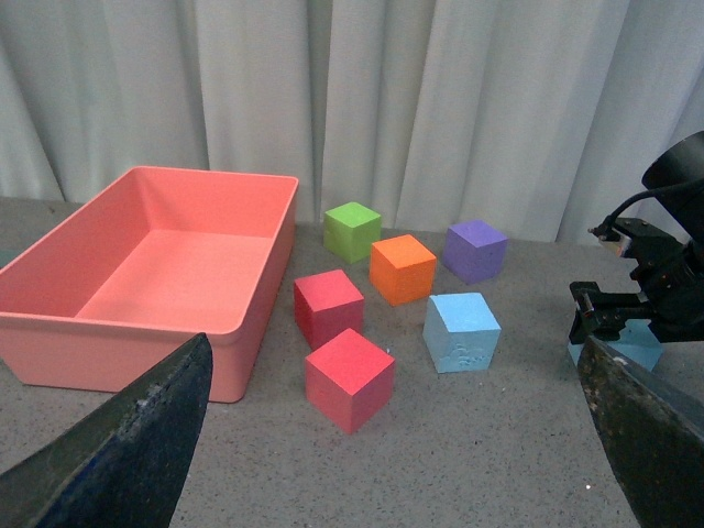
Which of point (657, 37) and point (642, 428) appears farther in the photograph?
point (657, 37)

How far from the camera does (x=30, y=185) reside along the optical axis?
0.744 meters

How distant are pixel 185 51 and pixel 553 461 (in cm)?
68.6

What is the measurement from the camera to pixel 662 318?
38.9 cm

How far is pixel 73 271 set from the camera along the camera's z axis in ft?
1.651

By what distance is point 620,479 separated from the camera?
86mm

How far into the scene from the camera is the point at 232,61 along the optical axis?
2.006ft

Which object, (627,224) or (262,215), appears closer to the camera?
(627,224)

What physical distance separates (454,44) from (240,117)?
320mm

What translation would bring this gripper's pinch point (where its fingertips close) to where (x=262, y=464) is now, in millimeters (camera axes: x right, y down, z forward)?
(-86, 146, 268)

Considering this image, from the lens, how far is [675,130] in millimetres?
615

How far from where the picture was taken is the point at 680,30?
0.542 meters

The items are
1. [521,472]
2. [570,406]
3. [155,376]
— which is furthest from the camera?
[570,406]

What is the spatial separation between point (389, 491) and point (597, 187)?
1.846 feet

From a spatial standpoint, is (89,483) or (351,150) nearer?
(89,483)

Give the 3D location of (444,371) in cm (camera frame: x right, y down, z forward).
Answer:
(10.0, 10.7, 46.6)

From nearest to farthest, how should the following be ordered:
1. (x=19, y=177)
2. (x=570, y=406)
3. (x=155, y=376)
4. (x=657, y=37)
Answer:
(x=155, y=376), (x=570, y=406), (x=657, y=37), (x=19, y=177)

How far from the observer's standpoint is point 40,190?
74.9cm

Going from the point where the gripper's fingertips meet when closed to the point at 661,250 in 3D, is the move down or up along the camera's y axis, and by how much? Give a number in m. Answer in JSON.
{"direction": "up", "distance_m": 0.036}

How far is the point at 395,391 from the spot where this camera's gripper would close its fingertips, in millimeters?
360

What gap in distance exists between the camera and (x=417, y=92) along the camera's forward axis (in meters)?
0.629

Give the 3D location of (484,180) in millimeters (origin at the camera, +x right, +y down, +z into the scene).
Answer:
(208, -140, 683)

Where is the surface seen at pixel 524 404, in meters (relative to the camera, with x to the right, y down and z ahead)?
(0.174, 0.134, 0.439)

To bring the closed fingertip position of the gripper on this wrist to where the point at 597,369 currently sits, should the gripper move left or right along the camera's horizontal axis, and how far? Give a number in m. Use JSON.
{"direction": "right", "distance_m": 0.042}

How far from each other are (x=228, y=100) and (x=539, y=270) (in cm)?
52.4

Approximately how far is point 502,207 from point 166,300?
511 millimetres

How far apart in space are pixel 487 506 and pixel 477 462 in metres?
0.039
